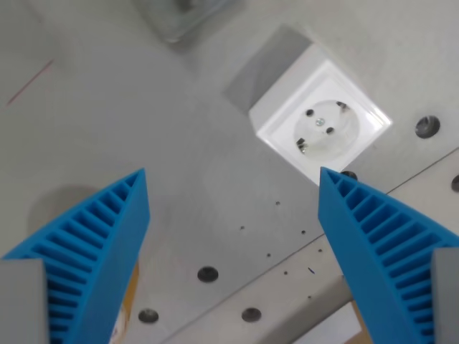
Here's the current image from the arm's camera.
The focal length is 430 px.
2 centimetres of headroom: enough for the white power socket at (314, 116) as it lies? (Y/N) N
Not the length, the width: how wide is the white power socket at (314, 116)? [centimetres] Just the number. 7.2
